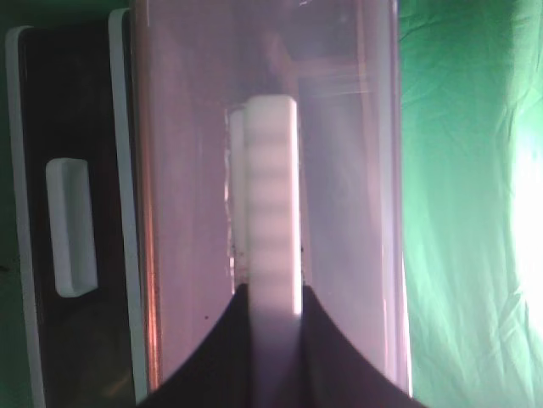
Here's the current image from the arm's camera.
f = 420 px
<question>Who is nearer to the camera, the surface at (55, 300) or the surface at (243, 395)?</question>
<answer>the surface at (243, 395)</answer>
<question>In three-dimensional space, how far apart are the surface at (444, 248) and the surface at (437, 23)?</question>
<answer>26.3 cm</answer>
<question>If I'm looking through this camera, how far away is the surface at (437, 23)?</question>
<answer>48.9 cm</answer>
<question>depth from camera for the surface at (506, 229)</question>
<answer>47.6 cm</answer>
<question>Let me know the depth of the surface at (444, 248).</question>
<answer>49.4 cm</answer>
<question>Is distance camera to the surface at (58, 187) smaller than 60 cm? True or false?</question>
<answer>true</answer>
<question>Along the viewing direction, how far away is the surface at (8, 329)?</question>
<answer>31.7 cm</answer>
<question>How far is the surface at (243, 395) located from the surface at (55, 300)?</question>
<answer>28.3 cm</answer>
